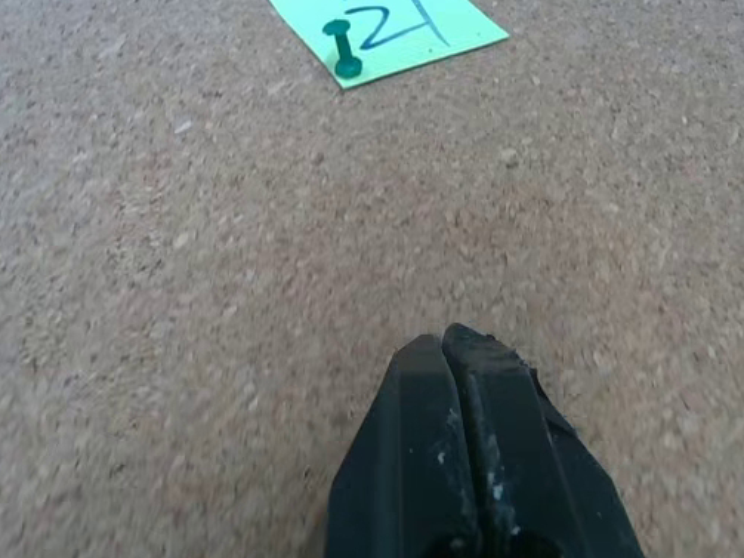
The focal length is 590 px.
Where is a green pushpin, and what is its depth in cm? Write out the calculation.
Location: (345, 55)
Endpoints: (334, 20), (351, 78)
Size in the image = √((351 - 334)² + (78 - 20)²) = 60 px
Actual size ≈ 1.5 cm
Distance from the camera = focal length · actual size / size in the image = 590 · 1.5 / 60 = 14.8 cm
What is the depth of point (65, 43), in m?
0.161
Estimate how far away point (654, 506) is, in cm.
9.2
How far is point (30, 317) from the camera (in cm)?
11.1
